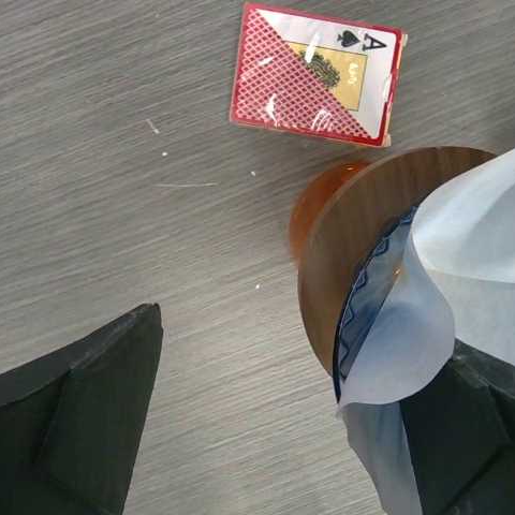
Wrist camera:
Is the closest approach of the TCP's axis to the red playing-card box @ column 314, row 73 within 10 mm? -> nope
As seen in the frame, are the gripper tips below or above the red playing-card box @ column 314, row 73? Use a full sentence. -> The gripper tips appear below the red playing-card box @ column 314, row 73 in the frame.
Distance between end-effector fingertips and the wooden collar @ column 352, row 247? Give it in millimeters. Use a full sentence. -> The wooden collar @ column 352, row 247 lies roughly 36 mm from the fingertips.
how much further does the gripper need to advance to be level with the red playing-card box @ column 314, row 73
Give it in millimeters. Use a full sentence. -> The forward distance from the fingertips along the approach axis to the red playing-card box @ column 314, row 73 is 167 mm.
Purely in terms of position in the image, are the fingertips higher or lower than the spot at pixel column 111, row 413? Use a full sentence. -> The fingertips are higher in the image.
